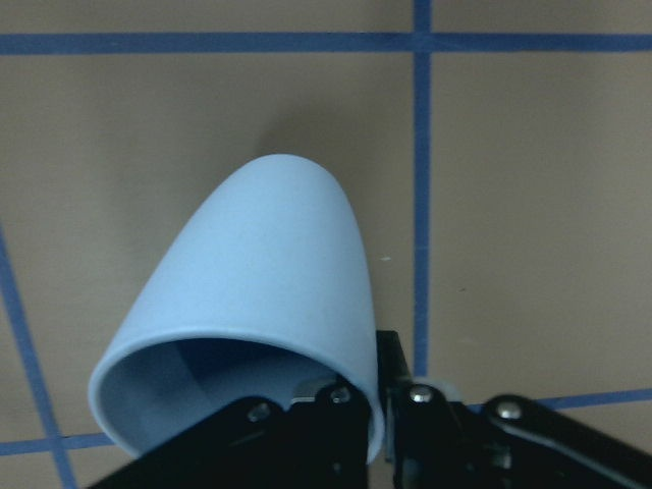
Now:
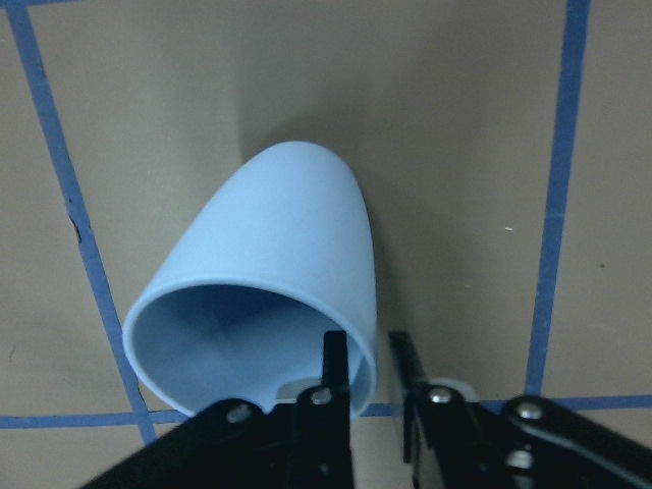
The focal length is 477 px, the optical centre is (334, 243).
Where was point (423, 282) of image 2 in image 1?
hidden
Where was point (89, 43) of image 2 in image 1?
out of view
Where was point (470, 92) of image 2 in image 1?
hidden
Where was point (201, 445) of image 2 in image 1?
on the gripper
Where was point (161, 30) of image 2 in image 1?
out of view
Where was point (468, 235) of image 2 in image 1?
hidden
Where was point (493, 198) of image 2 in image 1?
hidden
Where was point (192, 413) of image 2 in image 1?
on the gripper
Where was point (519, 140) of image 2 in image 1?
hidden
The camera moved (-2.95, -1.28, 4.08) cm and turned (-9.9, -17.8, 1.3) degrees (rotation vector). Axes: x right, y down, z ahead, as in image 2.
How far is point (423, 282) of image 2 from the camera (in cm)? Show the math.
Same point in image 1: hidden, so can't triangulate
Depth by eye ≈ 25.1 cm
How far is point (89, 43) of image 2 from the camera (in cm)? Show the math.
Same point in image 1: out of view, so can't triangulate
Depth by eye ≈ 20.8 cm
